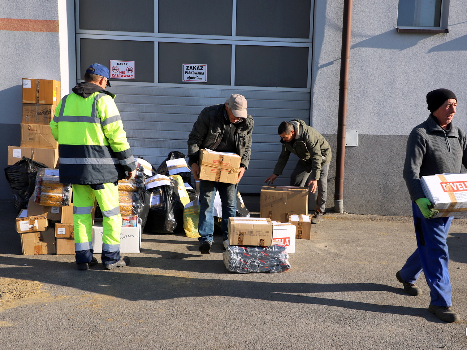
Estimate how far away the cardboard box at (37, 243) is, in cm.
431.6
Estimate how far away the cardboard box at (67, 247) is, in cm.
435.5
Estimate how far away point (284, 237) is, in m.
4.63
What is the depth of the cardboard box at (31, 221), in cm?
425.8
